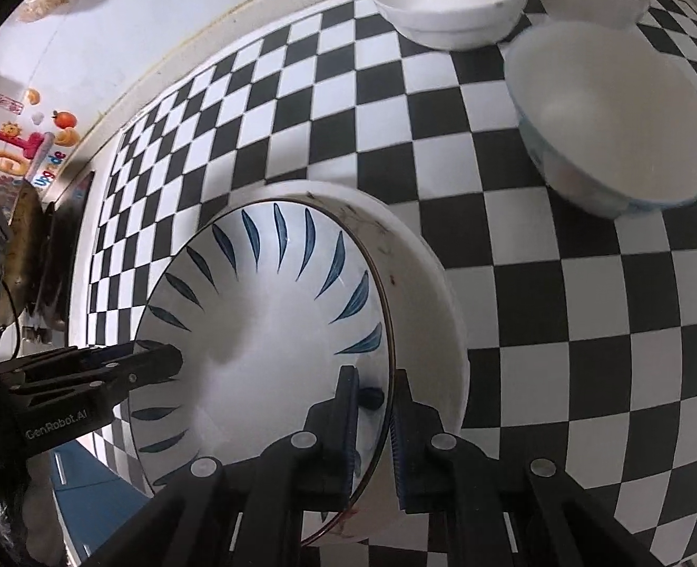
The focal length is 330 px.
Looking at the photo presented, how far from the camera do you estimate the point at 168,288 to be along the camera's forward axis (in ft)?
0.599

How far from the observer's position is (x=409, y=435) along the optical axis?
0.079 meters

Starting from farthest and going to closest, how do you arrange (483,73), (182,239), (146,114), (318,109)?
(146,114) → (182,239) → (318,109) → (483,73)

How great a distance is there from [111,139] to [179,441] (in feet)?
1.956

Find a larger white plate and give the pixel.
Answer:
(425,306)

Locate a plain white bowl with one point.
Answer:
(447, 0)

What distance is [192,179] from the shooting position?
290 millimetres

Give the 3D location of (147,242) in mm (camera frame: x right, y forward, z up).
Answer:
(-223, 308, 46)

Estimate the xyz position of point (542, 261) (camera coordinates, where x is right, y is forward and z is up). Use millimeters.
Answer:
(106, 156, 13)

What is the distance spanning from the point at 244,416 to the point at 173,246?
0.192 m

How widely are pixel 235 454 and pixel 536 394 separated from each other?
0.174m

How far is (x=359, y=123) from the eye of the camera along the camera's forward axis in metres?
0.219

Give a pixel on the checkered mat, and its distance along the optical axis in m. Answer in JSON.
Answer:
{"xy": [583, 333], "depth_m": 0.139}

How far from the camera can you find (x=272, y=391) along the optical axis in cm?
16.7

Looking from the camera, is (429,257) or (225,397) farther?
(225,397)

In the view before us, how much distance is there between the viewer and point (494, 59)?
18.3 centimetres

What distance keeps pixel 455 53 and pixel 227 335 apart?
260mm

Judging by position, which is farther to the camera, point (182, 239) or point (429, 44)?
point (182, 239)

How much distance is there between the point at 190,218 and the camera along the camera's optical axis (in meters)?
0.278

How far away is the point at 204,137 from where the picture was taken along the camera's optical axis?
11.75 inches

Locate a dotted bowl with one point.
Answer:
(609, 115)
